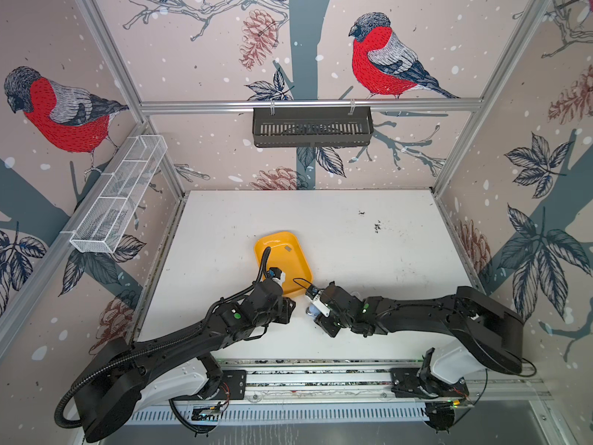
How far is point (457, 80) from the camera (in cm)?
89.3
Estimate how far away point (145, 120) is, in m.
0.963
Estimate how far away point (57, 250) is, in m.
0.611
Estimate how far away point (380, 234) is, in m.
1.086
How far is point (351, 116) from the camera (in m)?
0.946
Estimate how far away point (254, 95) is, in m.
0.948
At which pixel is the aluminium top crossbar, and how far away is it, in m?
(133, 106), 0.926 m
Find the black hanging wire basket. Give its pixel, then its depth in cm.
(311, 127), 105.8 cm
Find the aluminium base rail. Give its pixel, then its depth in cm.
(321, 392), 73.8 cm
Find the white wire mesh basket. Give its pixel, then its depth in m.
(102, 223), 0.726 m
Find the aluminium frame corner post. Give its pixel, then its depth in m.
(106, 42), 0.777 m
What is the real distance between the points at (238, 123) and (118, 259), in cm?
62.0
